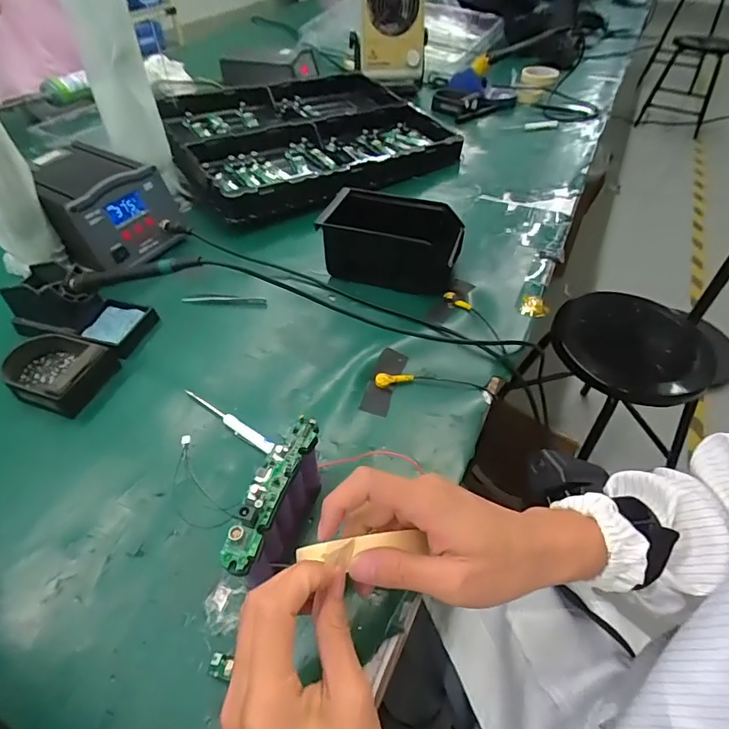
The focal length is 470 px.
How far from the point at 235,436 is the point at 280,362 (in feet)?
0.32

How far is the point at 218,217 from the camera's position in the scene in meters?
0.69

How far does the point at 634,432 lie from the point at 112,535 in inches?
59.11

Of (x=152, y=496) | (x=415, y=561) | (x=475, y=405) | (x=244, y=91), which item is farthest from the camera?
(x=244, y=91)

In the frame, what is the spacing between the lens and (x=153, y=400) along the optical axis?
1.612ft

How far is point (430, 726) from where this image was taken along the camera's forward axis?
63.2 centimetres

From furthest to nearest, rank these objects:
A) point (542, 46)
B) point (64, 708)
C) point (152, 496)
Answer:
point (542, 46), point (152, 496), point (64, 708)

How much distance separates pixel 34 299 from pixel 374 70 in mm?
931

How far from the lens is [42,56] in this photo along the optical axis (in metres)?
1.54

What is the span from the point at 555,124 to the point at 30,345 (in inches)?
41.29

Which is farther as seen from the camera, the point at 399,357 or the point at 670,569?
the point at 399,357

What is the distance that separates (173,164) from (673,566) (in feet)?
2.65

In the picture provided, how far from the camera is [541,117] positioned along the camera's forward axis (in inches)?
40.66

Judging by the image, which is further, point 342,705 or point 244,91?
point 244,91

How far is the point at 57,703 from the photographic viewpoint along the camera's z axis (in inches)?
12.31

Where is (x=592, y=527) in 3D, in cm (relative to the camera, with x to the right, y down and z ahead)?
(14.5, 10.4, 29.8)

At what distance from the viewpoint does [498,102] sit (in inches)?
43.81

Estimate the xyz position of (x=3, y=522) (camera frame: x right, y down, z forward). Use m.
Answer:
(-0.318, 0.139, 0.413)

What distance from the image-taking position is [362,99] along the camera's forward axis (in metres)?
1.02

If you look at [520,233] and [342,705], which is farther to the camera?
[520,233]

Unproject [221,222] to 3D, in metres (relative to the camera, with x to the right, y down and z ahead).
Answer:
(-0.208, -0.207, 0.679)

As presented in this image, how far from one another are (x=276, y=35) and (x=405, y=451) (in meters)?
1.83

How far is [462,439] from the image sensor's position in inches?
17.63
